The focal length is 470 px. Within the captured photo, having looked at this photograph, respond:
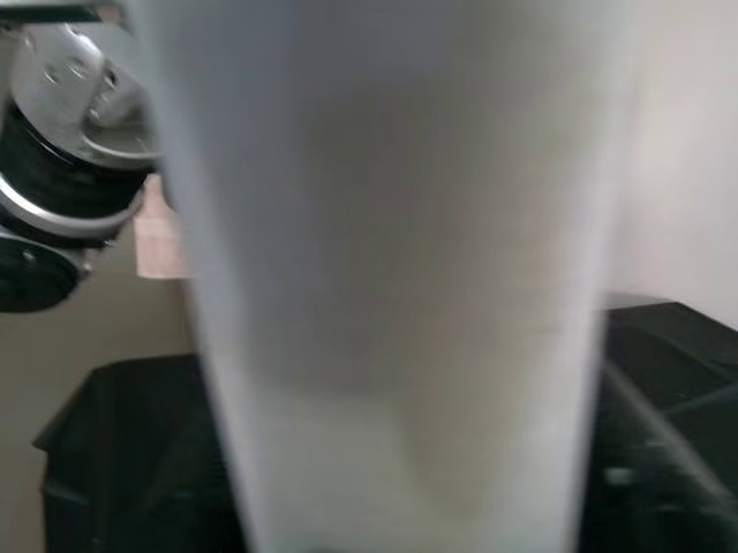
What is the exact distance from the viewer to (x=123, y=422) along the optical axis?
0.112 metres

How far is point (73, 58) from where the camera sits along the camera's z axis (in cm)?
17.7

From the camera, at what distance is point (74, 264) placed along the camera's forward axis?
25.0 cm

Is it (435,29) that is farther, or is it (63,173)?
(63,173)

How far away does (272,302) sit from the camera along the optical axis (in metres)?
0.062

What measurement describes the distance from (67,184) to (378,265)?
0.718 ft

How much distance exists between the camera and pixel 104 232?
0.791 feet

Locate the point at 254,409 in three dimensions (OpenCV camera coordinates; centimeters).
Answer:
(-1.7, 2.0, 6.8)

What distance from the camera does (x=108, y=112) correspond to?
0.628 ft

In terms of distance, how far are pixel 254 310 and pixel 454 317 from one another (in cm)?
2.7

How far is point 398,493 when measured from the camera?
0.221 ft

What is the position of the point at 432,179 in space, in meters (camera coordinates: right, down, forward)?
(0.008, -0.011, 0.056)

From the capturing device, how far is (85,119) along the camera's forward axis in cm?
19.4

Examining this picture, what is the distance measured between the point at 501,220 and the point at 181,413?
0.276ft

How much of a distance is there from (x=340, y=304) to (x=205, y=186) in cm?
2.5

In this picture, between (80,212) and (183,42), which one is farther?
(80,212)

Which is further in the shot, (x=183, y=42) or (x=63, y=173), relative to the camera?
(x=63, y=173)

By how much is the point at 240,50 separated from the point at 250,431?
0.051m

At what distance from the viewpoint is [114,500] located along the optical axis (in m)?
0.094

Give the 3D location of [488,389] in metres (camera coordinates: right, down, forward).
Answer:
(0.016, 0.016, 0.063)

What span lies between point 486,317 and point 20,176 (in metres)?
0.238
